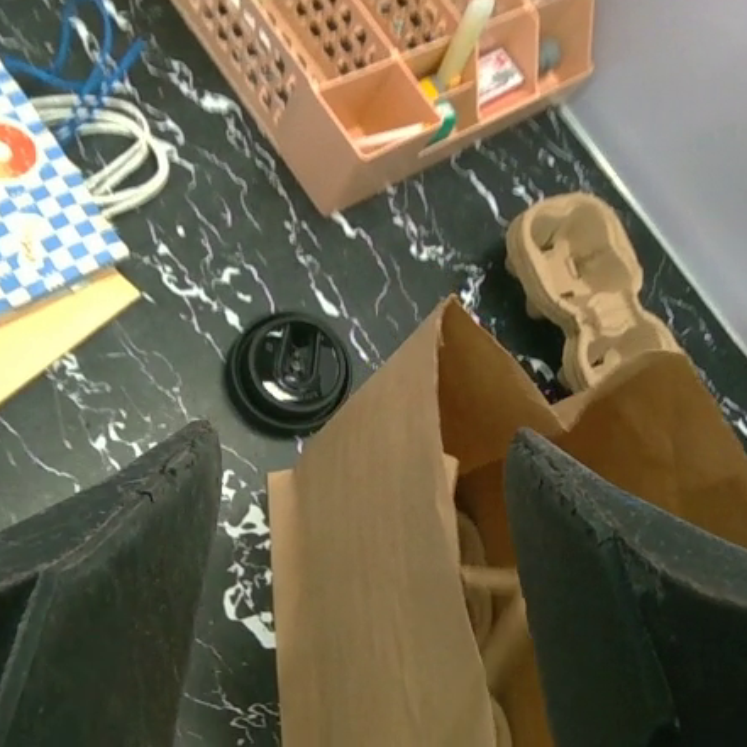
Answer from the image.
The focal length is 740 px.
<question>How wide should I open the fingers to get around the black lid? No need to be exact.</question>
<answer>3 in</answer>
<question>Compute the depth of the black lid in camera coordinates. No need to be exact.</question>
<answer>20 in</answer>
